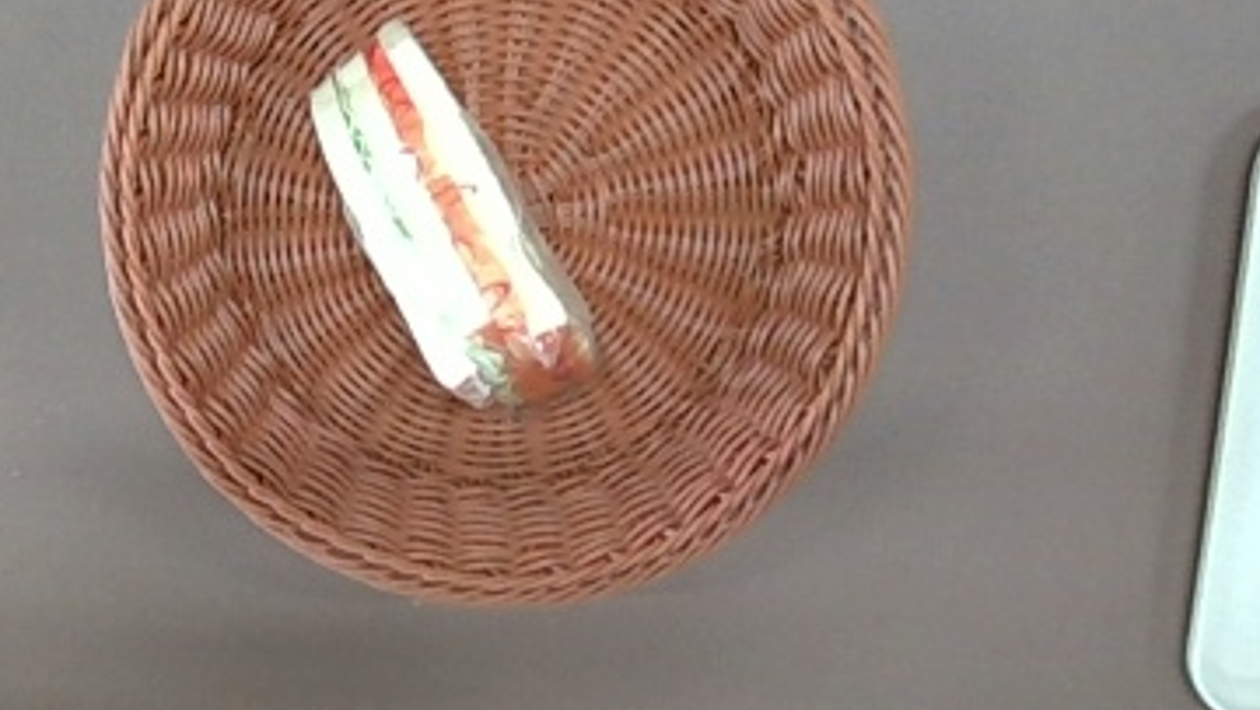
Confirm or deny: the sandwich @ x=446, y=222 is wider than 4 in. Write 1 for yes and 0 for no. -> 0
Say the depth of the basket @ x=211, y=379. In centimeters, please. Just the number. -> 52.5
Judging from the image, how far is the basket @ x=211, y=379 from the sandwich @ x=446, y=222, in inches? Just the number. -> 5.0
